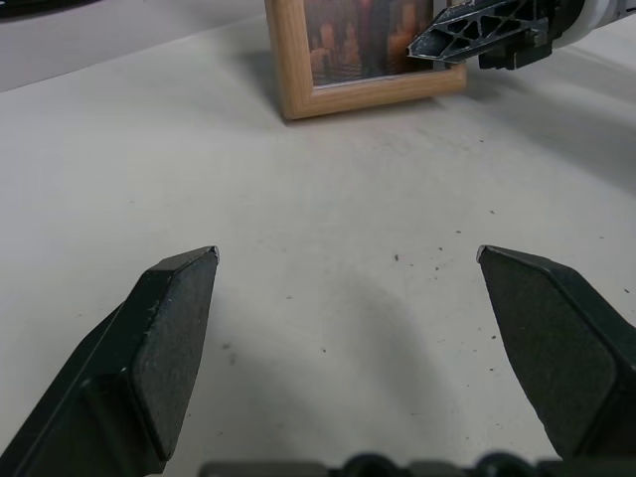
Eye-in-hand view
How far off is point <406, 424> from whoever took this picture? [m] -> 0.119
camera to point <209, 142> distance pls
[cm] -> 19.6
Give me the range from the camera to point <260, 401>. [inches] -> 4.7
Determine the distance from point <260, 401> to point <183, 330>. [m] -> 0.052
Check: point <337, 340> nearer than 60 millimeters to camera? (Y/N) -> N
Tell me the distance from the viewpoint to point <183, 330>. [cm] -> 7.8
